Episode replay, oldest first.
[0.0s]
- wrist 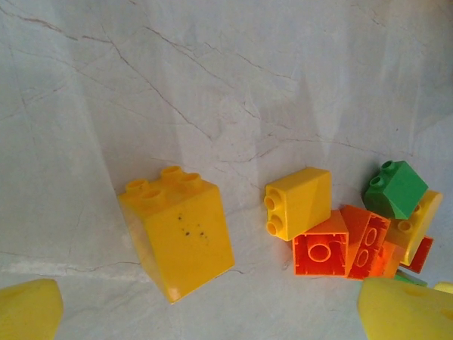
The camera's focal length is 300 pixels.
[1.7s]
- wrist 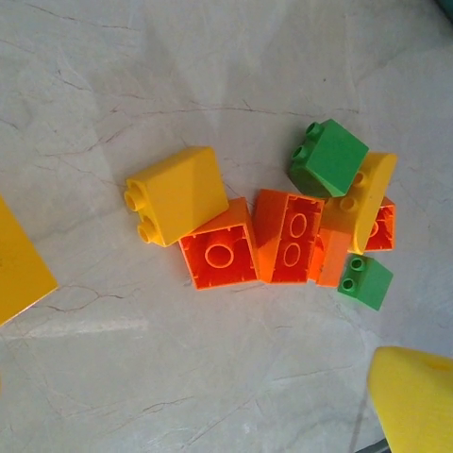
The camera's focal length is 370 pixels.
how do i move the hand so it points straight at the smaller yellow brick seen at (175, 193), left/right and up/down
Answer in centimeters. left 0.2 cm and up 1.7 cm
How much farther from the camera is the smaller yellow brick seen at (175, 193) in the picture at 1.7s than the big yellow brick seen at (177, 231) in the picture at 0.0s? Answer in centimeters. 5.0 cm
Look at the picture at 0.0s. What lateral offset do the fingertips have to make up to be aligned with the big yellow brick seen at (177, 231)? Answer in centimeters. left 1.1 cm
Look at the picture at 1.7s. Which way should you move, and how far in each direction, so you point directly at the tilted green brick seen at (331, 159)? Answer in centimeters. right 8.0 cm and up 1.9 cm
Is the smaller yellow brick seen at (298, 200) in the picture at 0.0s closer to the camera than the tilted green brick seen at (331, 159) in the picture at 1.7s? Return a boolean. true
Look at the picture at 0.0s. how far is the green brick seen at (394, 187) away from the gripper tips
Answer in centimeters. approximately 17.8 cm
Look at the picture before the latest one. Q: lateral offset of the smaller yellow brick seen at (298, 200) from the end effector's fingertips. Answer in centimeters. right 5.0 cm
